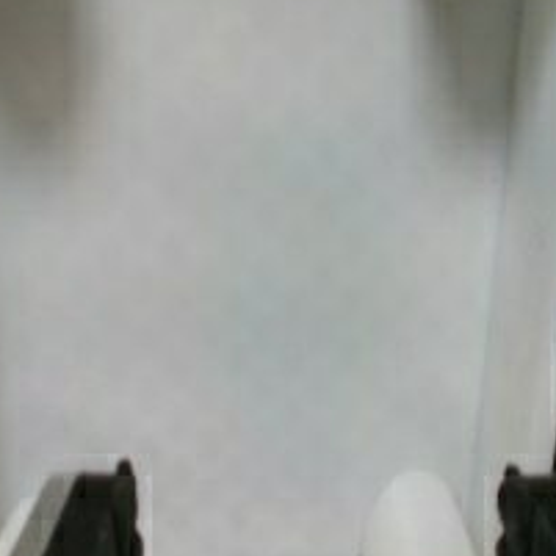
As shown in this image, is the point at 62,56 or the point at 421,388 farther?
the point at 421,388

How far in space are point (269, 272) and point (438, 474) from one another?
0.222 feet

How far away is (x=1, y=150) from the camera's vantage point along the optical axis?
11.7cm

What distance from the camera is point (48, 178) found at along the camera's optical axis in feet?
0.39

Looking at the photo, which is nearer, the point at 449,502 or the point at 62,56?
the point at 62,56

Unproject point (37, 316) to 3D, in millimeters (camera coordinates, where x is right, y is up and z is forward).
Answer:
(-67, -6, 125)

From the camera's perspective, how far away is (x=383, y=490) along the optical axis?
0.463 ft

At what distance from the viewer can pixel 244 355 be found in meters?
0.13

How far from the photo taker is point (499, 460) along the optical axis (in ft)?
0.45

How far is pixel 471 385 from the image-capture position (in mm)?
137

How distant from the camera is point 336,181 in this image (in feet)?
0.41

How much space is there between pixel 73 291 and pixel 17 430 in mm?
30

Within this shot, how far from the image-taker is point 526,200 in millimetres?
125

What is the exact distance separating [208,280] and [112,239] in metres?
0.03

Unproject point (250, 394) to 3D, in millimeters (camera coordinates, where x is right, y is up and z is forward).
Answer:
(-8, -20, 133)

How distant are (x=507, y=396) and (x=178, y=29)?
0.375ft

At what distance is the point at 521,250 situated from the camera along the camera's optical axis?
128mm

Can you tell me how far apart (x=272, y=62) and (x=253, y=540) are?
0.08 metres

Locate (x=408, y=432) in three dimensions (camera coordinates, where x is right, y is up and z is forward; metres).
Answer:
(0.041, -0.028, 0.138)

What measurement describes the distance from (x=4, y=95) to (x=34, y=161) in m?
0.01
